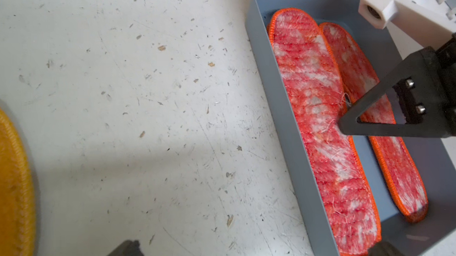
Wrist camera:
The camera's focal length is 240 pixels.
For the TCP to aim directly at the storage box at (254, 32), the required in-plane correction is 0.1 inches left and 2.1 inches up.
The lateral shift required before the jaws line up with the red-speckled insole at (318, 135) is 2.2 inches right.
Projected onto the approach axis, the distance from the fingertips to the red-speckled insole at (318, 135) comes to 5.0 inches.
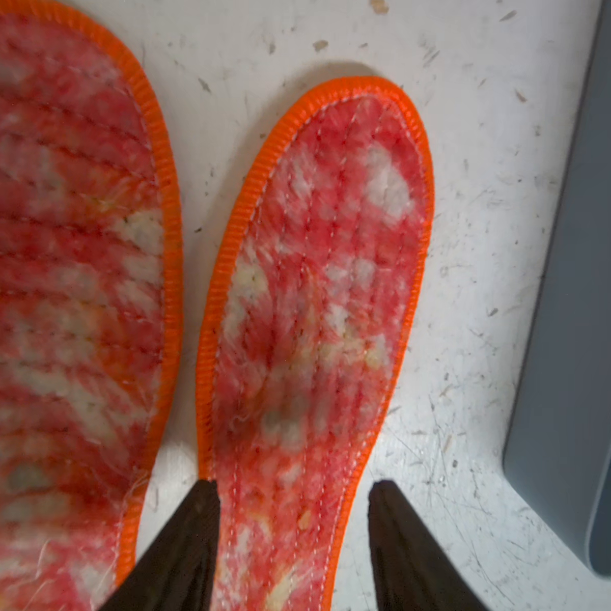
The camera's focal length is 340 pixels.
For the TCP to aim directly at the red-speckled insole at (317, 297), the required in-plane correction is 0.3 inches right and 1.6 inches up.
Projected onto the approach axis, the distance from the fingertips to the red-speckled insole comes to 1.5 inches.
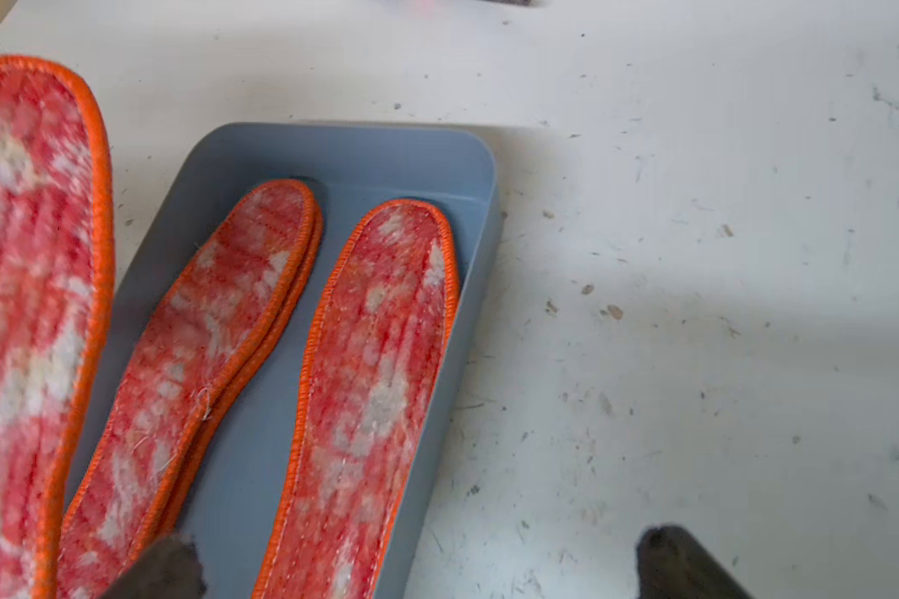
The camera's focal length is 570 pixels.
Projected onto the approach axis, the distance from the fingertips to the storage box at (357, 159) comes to 8.8 inches.
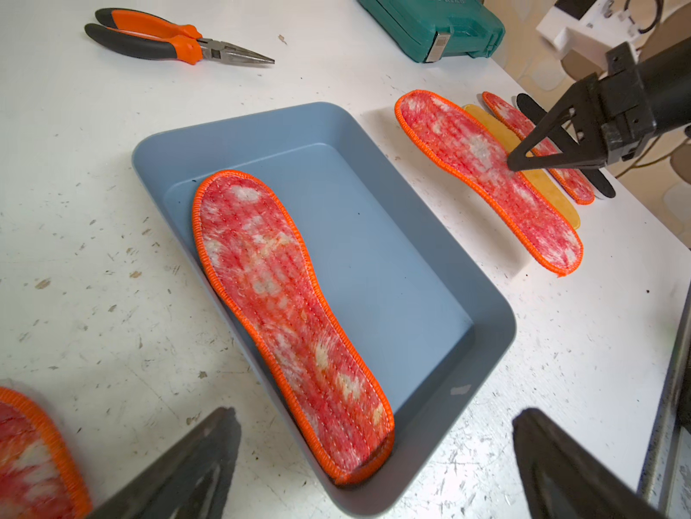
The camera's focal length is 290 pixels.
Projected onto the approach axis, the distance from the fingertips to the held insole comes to 9.2 inches.
